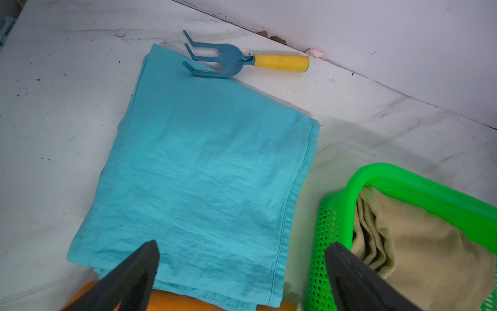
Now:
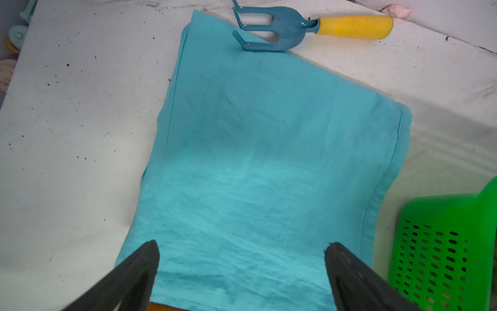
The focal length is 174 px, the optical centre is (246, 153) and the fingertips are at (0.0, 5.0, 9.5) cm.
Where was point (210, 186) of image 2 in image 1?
[160, 180]
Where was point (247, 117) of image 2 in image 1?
[194, 127]
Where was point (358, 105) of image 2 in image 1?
[282, 120]
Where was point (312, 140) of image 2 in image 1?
[245, 146]
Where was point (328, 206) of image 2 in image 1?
[258, 196]
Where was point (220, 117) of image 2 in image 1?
[172, 127]
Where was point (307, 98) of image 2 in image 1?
[243, 114]
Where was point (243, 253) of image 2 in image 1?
[186, 234]
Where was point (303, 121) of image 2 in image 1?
[239, 131]
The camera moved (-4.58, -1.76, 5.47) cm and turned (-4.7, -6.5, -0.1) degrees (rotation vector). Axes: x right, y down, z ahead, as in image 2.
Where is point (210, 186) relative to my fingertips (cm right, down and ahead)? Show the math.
In image 1: (160, 180)
Lens distortion: small
Without the rotation = (160, 180) rotated by (4.7, 6.5, 0.1) degrees = (184, 164)
Disparity in x = 184 − 210 = -26 px
Pixels from centre = 184 − 246 = -62 px
Depth = (focal length × move right − pixels from centre × move ahead) ÷ disparity = (174 × (-4.58) − (-62) × 5.47) ÷ (-26) = (-796.92 − (-339.14)) ÷ (-26) = -457.78 ÷ (-26) = 17.6 cm
Right of the camera ≈ -3.7 cm
Down from the camera ≈ 3.1 cm
Offset = (right, down, depth) − fingertips = (-3.7, 3.1, 17.6) − (0.0, 5.0, 9.5) = (-3.7, -1.9, 8.1) cm
Is that point where the fingertips would close? no
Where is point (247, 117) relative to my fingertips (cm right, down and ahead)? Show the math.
In image 1: (194, 127)
Lens distortion: small
Without the rotation = (194, 127) rotated by (4.7, 6.5, 0.1) degrees = (214, 113)
Disparity in x = 214 − 247 = -33 px
Pixels from centre = 214 − 246 = -32 px
Depth = (focal length × move right − pixels from centre × move ahead) ÷ disparity = (174 × (-4.58) − (-32) × 5.47) ÷ (-33) = (-796.92 − (-175.04)) ÷ (-33) = -621.88 ÷ (-33) = 18.8 cm
Right of the camera ≈ 0.2 cm
Down from the camera ≈ -3.6 cm
Offset = (right, down, depth) − fingertips = (0.2, -3.6, 18.8) − (0.0, 5.0, 9.5) = (0.2, -8.6, 9.3) cm
Is that point where the fingertips would close? no
